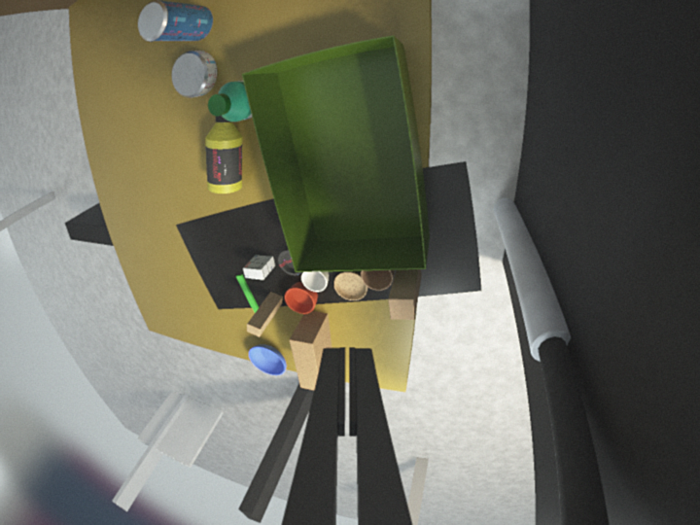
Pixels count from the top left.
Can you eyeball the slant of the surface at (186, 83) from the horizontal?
0°
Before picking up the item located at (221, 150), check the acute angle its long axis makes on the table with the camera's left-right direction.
83°
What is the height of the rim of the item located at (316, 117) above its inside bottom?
0.10 m
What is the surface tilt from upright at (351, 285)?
90°
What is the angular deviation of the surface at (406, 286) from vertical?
0°
